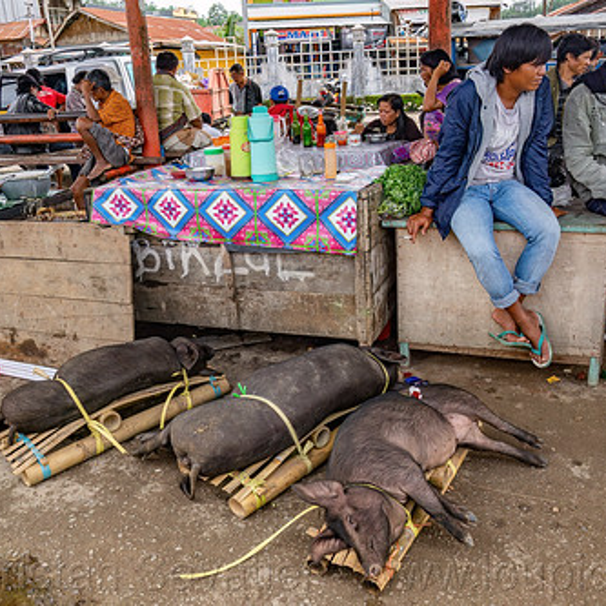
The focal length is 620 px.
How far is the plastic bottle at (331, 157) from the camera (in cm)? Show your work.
Edges: (330, 140), (331, 179)
Actual span ≈ 26.4 cm
Apparent span = √((331 − 330)² + (179 − 140)²) = 39 px
Depth = focal length × actual span ÷ apparent span = 620 × 26.4 ÷ 39 = 419.7 cm
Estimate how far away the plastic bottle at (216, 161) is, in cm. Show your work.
Edges: (215, 146), (215, 175)
Actual span ≈ 21.3 cm
Apparent span = 175 − 146 = 29 px
Depth = focal length × actual span ÷ apparent span = 620 × 21.3 ÷ 29 = 455.4 cm
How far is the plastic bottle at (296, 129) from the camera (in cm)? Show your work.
Edges: (296, 111), (295, 144)
Actual span ≈ 28.7 cm
Apparent span = √((296 − 295)² + (144 − 111)²) = 33 px
Depth = focal length × actual span ÷ apparent span = 620 × 28.7 ÷ 33 = 539.2 cm
